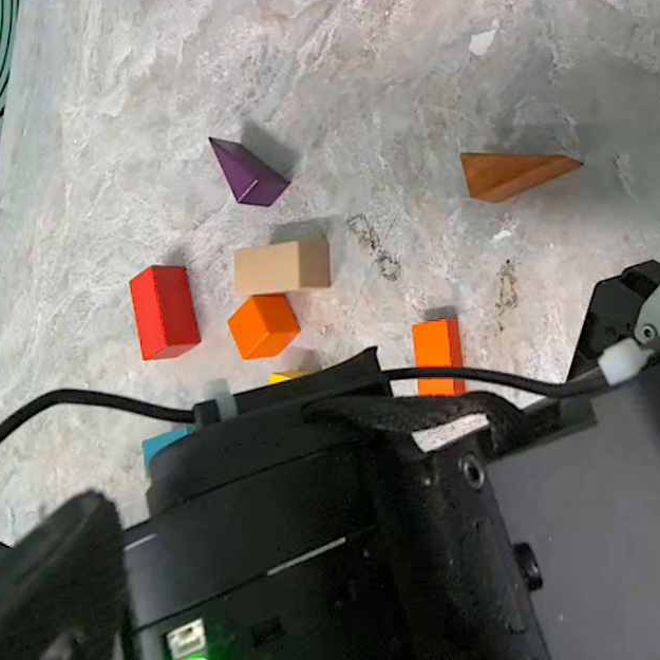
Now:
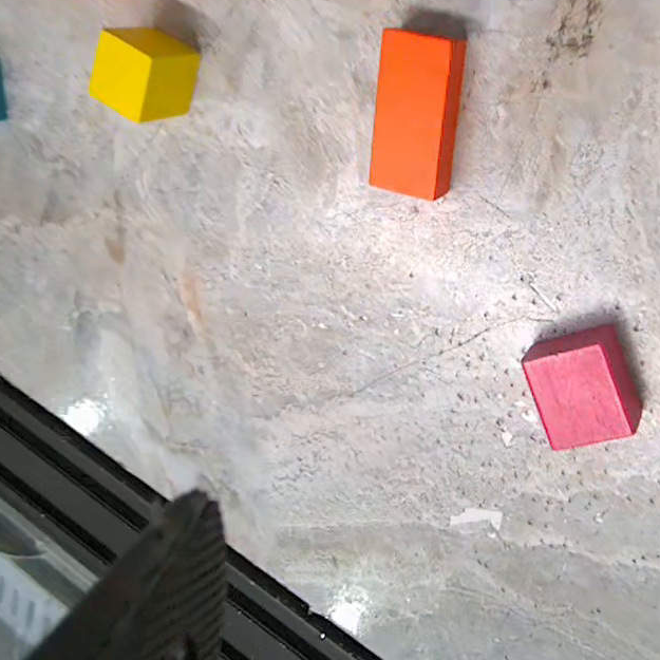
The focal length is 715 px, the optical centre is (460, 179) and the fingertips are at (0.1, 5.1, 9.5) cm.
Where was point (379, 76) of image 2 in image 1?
[416, 353]
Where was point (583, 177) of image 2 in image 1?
[533, 373]
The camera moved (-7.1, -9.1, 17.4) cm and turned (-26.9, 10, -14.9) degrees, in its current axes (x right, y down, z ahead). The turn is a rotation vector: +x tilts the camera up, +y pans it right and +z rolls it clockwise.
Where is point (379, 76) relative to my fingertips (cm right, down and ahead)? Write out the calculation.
Match in image 1: (416, 353)
Lens distortion: small, but non-square pixels can throw off triangulation
Estimated depth ≈ 23.6 cm
Right of the camera ≈ -2.7 cm
Down from the camera ≈ -3.2 cm
Offset = (right, down, depth) - fingertips = (-2.7, -3.2, 23.6) - (0.1, 5.1, 9.5) = (-2.8, -8.3, 14.1) cm
Is that point where the fingertips would close? no
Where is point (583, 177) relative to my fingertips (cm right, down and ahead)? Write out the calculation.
Match in image 1: (533, 373)
Lens distortion: small
Corrected for the turn = (533, 373) rotated by (26.9, -10, 14.9) degrees = (399, 29)
Shift in x = 399 - 583 = -184 px
Pixels from centre = 399 - 460 = -61 px
Depth = (focal length × move right - pixels from centre × move ahead) / shift = (715 × (-7.1) - (-61) × 17.4) / (-184) = (-5076.5 - (-1061.4)) / (-184) = -4015.1 / (-184) = 21.8 cm
Right of the camera = (x - centre x) × depth / focal length = (583 - 460) × 21.8 / 715 = 3.8 cm
Down from the camera = (y - centre y) × depth / focal length = (177 - 179) × 21.8 / 715 = -0.1 cm
Offset = (right, down, depth) - fingertips = (3.8, -0.1, 21.8) - (0.1, 5.1, 9.5) = (3.7, -5.2, 12.3) cm
Is that point where the fingertips would close? no
